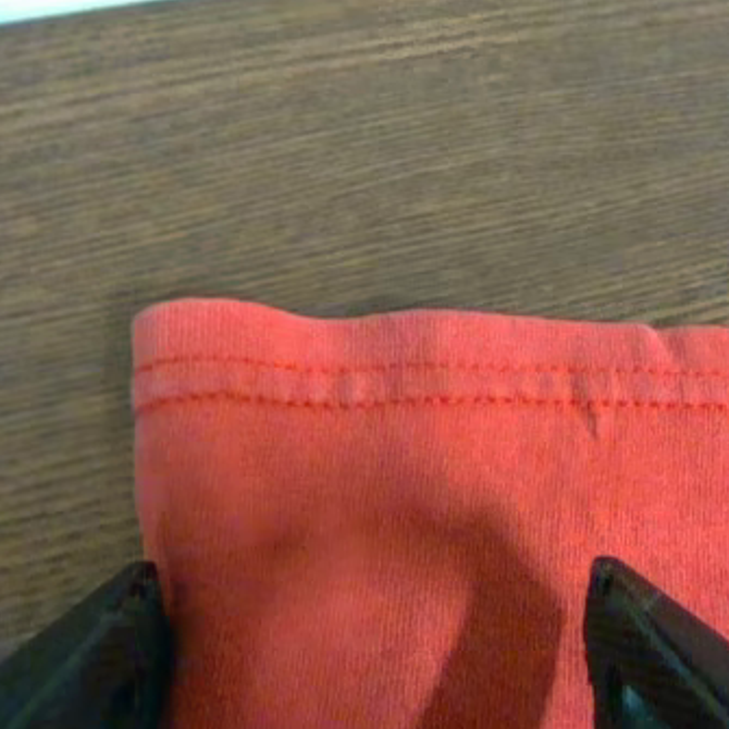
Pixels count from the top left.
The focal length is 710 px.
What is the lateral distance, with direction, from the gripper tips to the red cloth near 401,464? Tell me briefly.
Maybe 0.4 cm right.

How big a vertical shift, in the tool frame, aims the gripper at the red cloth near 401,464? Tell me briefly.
Looks like 0.9 cm up.

